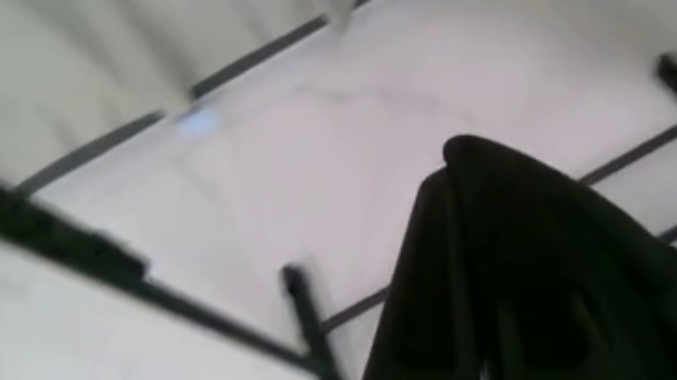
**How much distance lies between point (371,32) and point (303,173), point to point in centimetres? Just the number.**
33.4

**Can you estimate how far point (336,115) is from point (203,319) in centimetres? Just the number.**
60.0

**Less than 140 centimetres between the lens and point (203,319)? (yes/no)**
yes

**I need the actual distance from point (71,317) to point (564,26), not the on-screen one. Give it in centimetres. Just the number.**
108.1

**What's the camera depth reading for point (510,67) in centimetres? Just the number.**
107.4

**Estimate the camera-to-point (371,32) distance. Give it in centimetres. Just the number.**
124.1

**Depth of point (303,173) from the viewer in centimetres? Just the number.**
115.2

